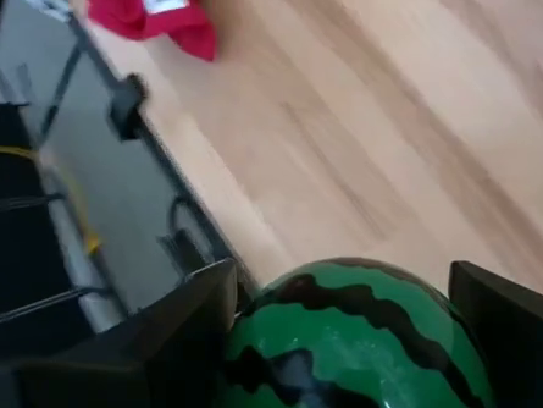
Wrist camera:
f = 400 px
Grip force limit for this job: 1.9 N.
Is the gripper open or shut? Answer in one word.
Open
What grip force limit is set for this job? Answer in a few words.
1.9 N
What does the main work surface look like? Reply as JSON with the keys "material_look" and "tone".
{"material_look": "wood", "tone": "light"}
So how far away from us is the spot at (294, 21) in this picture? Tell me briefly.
I'd say 25.0 centimeters.
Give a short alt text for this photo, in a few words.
Gripper at a striped green ball
